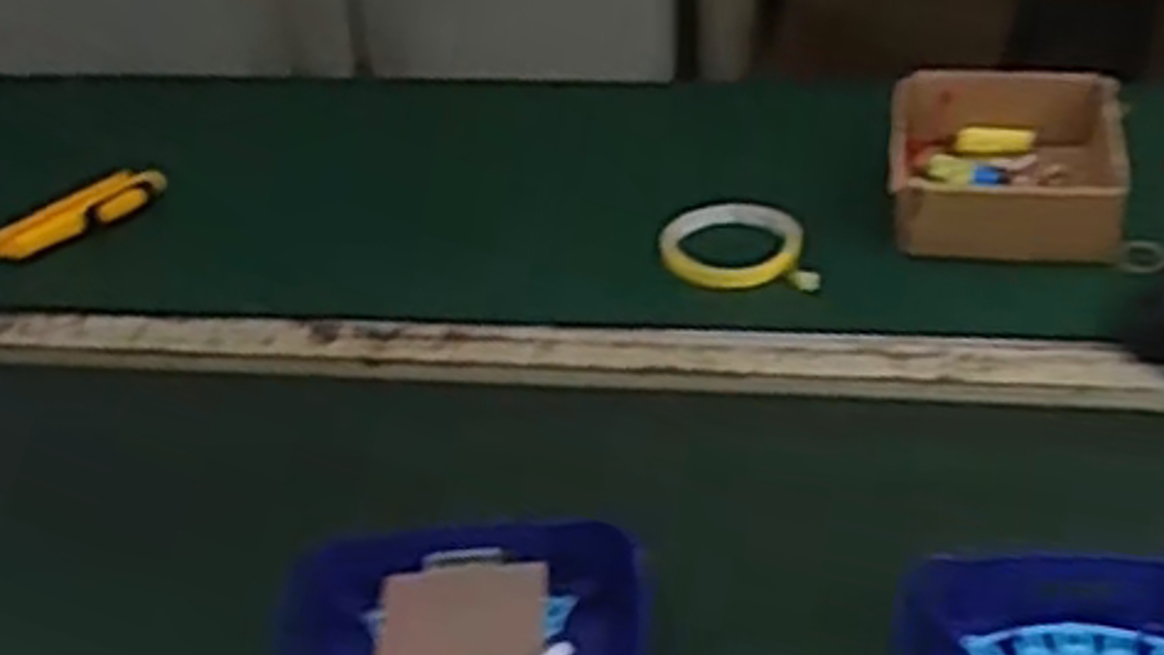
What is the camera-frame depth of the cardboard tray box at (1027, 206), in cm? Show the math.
Opposite edges: (886, 167), (1131, 167)
Actual size parallel to the image plane ~ 16.4 cm
Apparent size = 1131 - 886 = 245 px
Focal length ~ 1480 px
Depth = focal length * actual size / apparent size = 1480 * 16.4 / 245 = 99.1 cm
